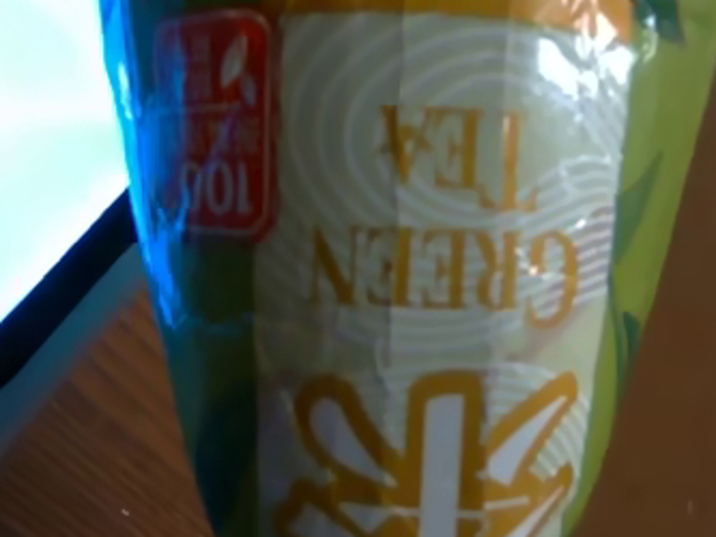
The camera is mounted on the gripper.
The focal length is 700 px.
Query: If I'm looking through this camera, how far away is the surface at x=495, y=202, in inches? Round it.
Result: That's 2 in.
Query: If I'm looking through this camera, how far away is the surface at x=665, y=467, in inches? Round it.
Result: That's 11 in.
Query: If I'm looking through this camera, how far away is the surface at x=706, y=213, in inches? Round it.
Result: That's 8 in.
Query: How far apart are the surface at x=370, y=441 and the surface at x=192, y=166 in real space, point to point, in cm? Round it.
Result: About 3 cm, straight-line.
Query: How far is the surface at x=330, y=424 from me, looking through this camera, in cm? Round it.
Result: 6 cm.
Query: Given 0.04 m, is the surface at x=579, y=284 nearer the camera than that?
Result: Nope.
